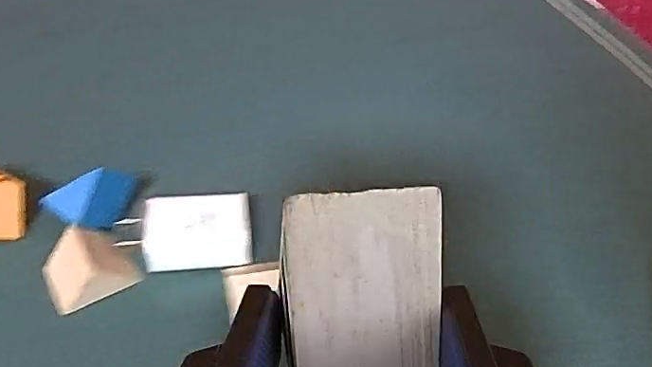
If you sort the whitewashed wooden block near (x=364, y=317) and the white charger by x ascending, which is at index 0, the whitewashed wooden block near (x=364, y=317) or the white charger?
The white charger
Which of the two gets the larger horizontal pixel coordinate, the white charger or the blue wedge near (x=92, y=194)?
The white charger
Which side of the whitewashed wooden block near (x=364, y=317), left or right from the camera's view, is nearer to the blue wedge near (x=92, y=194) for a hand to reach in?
Left
